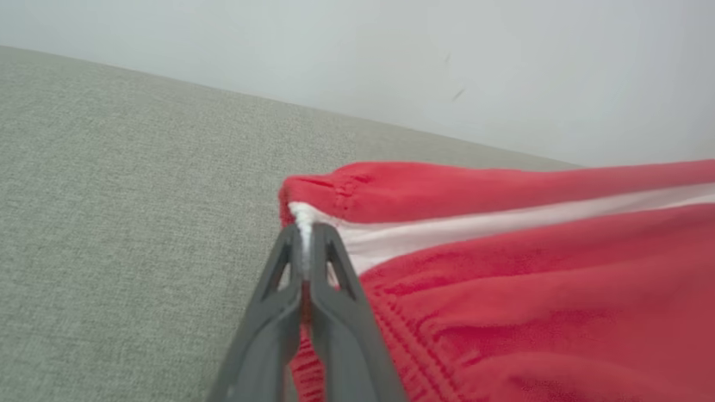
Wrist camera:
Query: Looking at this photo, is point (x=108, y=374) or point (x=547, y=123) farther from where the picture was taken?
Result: point (x=547, y=123)
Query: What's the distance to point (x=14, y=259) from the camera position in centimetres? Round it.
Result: 15
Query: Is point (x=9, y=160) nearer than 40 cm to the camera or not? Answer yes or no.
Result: yes
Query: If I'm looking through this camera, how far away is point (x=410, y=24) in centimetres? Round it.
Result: 50
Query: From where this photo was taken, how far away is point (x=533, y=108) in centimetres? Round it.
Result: 59
